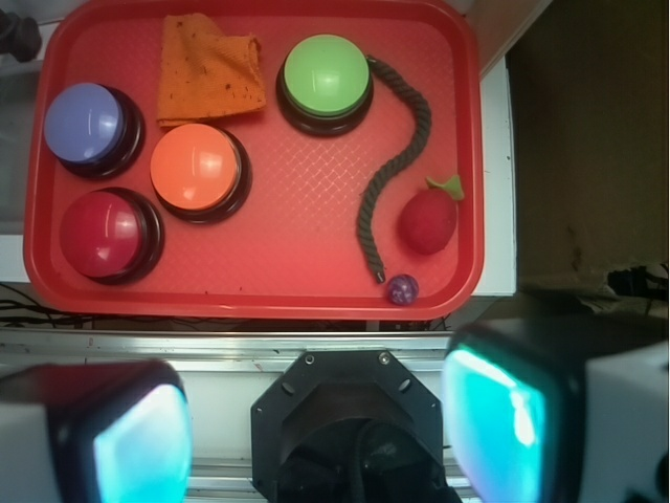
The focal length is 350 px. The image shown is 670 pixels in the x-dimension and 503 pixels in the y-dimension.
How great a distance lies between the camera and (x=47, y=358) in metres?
0.28

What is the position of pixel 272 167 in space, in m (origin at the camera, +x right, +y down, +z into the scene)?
(-0.040, -0.078, 0.300)

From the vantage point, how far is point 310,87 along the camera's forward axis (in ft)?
0.90

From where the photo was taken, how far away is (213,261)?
294mm

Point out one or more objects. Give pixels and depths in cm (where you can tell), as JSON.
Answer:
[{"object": "small purple ball", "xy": [403, 290], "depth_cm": 28.1}, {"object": "dark green rope", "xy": [393, 168]}, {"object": "red strawberry toy", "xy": [430, 218], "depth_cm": 26.9}, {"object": "red tray", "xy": [262, 284], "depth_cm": 29.4}, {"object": "red button", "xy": [104, 233], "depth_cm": 26.2}, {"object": "folded orange cloth", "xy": [207, 70], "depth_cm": 27.2}]

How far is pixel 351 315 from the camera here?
287 mm

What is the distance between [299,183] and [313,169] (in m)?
0.02

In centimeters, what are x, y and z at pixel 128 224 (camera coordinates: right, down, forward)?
(-15.0, -2.5, 26.7)

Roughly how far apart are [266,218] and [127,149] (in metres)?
0.13

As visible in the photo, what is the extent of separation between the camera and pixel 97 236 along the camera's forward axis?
0.856 ft

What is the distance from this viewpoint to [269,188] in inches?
11.79

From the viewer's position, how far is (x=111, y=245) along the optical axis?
26.3 centimetres

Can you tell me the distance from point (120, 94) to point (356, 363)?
0.30 metres

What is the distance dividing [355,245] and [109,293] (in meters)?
0.22

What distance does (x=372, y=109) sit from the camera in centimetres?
30.7
